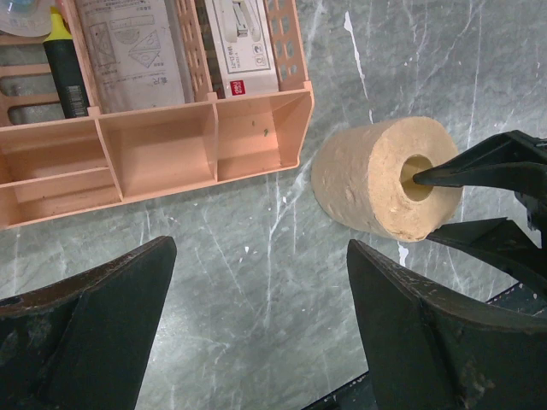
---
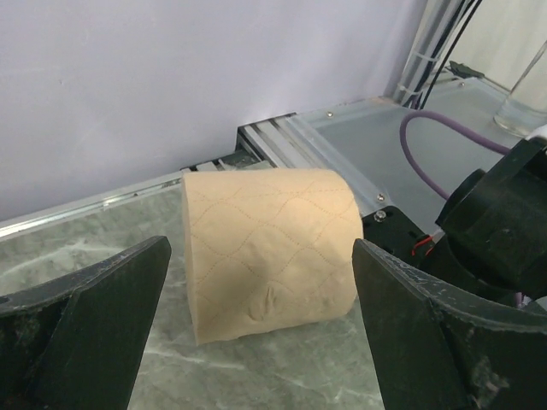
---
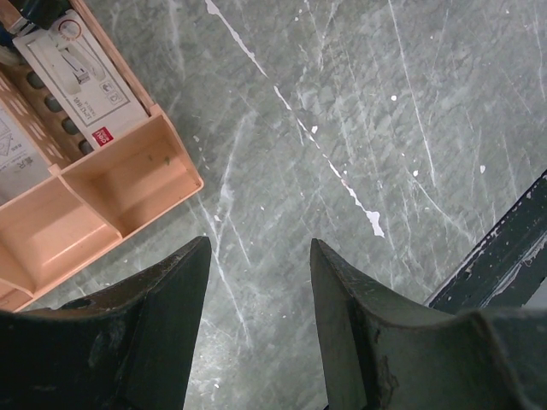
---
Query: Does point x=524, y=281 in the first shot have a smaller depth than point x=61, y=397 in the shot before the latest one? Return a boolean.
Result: false
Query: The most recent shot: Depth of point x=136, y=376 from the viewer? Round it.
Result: about 7 centimetres
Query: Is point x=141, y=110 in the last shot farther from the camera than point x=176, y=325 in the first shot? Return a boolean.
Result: false
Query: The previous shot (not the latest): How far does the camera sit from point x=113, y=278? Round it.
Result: about 10 centimetres
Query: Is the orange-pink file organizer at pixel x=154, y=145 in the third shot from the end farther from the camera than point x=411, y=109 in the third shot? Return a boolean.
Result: false
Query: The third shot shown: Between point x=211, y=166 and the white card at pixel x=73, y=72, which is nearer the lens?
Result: the white card at pixel x=73, y=72
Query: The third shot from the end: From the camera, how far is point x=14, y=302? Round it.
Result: about 8 centimetres
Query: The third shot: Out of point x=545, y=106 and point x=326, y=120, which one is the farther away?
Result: point x=545, y=106
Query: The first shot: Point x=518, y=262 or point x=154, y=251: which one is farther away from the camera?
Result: point x=518, y=262
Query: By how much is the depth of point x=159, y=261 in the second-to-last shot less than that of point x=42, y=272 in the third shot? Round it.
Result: 14 centimetres
